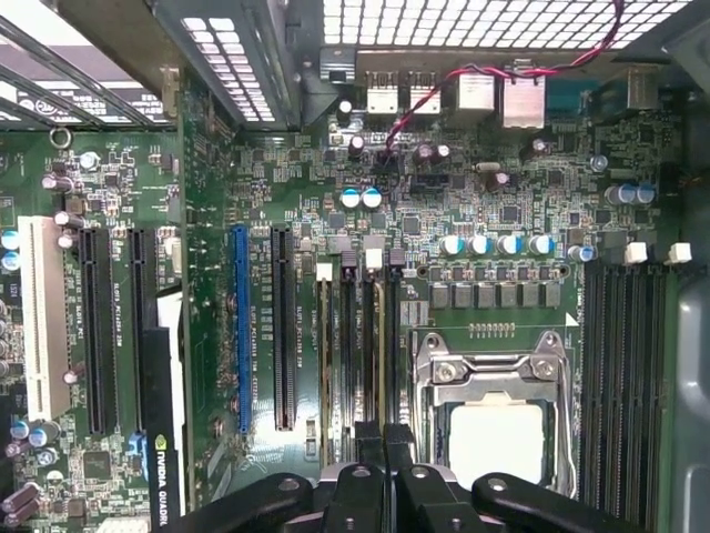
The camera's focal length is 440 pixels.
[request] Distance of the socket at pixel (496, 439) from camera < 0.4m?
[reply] Yes.
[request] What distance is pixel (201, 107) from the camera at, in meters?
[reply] 0.140m.
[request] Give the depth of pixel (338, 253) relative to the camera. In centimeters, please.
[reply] 19.6cm.
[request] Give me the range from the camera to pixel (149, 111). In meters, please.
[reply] 0.173m.
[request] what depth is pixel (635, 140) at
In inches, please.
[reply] 8.0in.
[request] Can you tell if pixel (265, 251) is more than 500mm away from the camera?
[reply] No.
